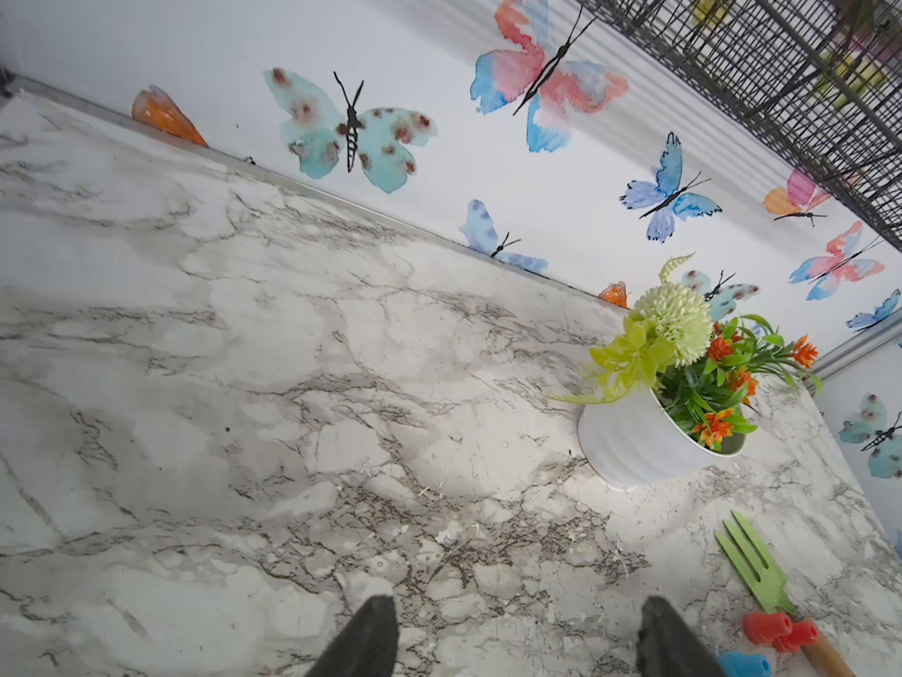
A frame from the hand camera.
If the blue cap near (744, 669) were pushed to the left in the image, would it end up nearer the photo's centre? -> yes
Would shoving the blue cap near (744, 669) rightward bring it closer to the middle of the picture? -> no
